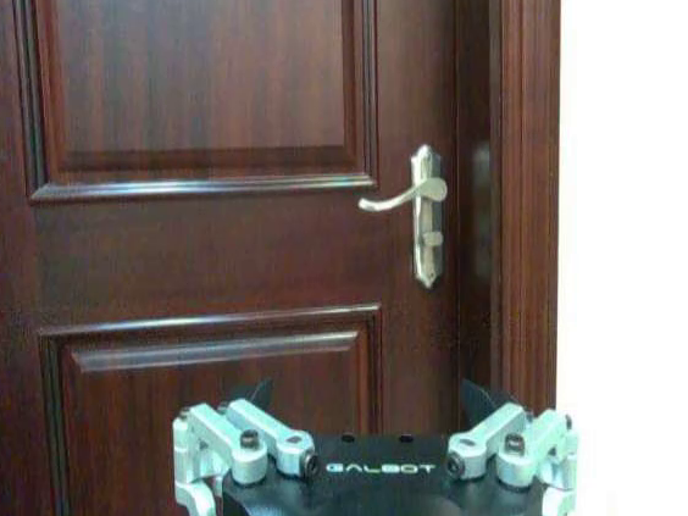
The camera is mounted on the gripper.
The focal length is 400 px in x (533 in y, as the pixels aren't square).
- How far off is the spot at pixel <476, 443> from whoever took this picture? Answer in a sentence.
- In camera coordinates, the spot at pixel <476, 443> has a depth of 12.8 centimeters.
- Looking at this photo, what's the depth of the spot at pixel <443, 248>? Answer in a sentence.
- The spot at pixel <443, 248> lies at roughly 53.8 centimeters from the camera.
- What distance is the spot at pixel <470, 323> from the camera at? Answer in a sentence.
- In this image, the depth of the spot at pixel <470, 323> is roughly 51.0 centimeters.
- Find the distance between the spot at pixel <220, 297> and the camera. Answer in a sentence.
- The depth of the spot at pixel <220, 297> is 51.7 centimeters.
- Does the spot at pixel <591, 179> fall at a range of less than 70 centimeters from the camera? Return a boolean.
- True
- Let me know the depth of the spot at pixel <510, 27>. Answer in a sentence.
- The distance from the camera to the spot at pixel <510, 27> comes out to 43.7 centimeters.
- Please report the distance between the lens and the spot at pixel <617, 6>. Answer in a sentence.
- The scene depth at the spot at pixel <617, 6> is 46.1 centimeters.
